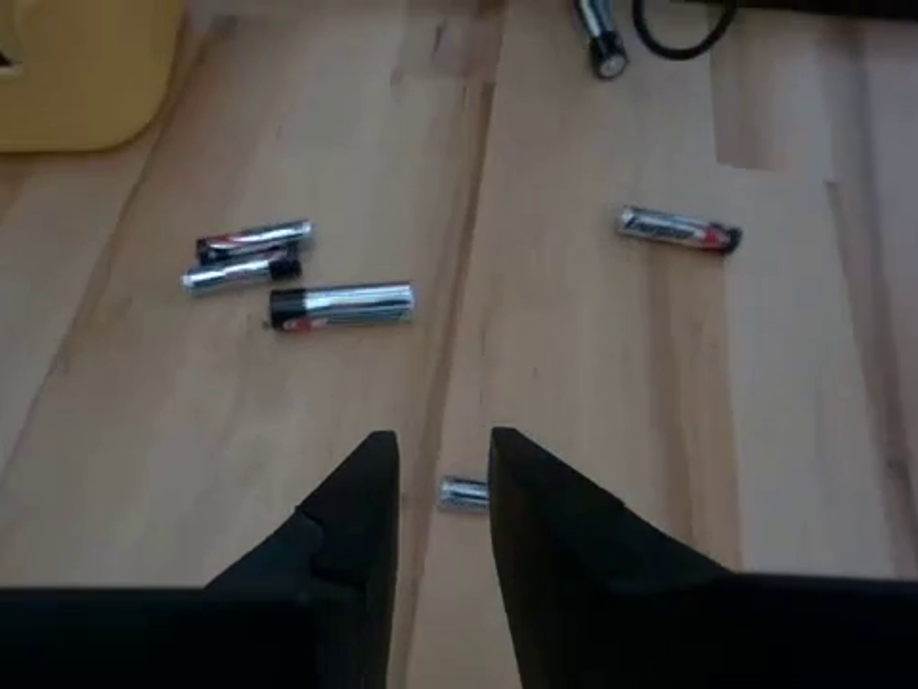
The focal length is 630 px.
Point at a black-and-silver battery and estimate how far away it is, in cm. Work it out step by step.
Position in the image: (352, 305)
Endpoints: (269, 311), (414, 302)
Size in pixels = sqrt((414 - 269)**2 + (311 - 302)**2) = 145 px
True size ~ 5.0 cm
Depth = focal length * true size / size in pixels = 630 * 5.0 / 145 = 21.7 cm
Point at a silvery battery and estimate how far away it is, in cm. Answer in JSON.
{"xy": [463, 494], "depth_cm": 19.2}
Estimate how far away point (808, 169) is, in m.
0.25
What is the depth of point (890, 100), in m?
0.26
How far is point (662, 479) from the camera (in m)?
0.19
